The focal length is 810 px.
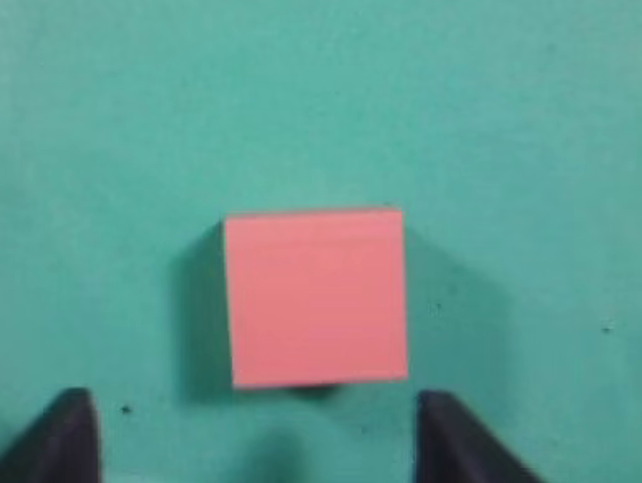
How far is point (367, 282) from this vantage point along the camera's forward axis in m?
0.161

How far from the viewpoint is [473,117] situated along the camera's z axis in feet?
0.623

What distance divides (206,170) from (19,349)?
0.061 m

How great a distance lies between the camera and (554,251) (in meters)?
0.195

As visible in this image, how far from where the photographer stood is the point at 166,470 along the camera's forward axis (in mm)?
194

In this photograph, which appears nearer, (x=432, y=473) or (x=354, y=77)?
(x=432, y=473)

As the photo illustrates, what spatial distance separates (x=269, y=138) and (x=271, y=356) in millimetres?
54

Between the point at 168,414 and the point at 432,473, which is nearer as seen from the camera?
the point at 432,473

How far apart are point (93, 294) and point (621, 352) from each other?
0.125m

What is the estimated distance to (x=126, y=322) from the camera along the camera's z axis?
18.9 centimetres

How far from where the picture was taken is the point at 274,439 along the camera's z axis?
0.194 meters

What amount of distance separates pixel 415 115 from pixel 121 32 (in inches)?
2.74

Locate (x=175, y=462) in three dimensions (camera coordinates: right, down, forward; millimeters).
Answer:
(-35, 53, 194)

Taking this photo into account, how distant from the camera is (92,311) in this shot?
189 mm

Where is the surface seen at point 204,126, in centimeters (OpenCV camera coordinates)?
(-2.7, -2.6, 18.5)

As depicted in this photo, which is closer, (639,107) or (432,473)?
(432,473)

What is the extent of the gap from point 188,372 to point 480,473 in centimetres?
10.9

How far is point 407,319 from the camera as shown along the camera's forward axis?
19.4 cm

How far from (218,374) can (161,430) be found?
0.019 meters

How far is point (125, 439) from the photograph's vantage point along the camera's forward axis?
0.632ft

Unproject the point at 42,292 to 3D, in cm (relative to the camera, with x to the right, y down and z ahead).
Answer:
(-6.5, 1.2, 18.7)
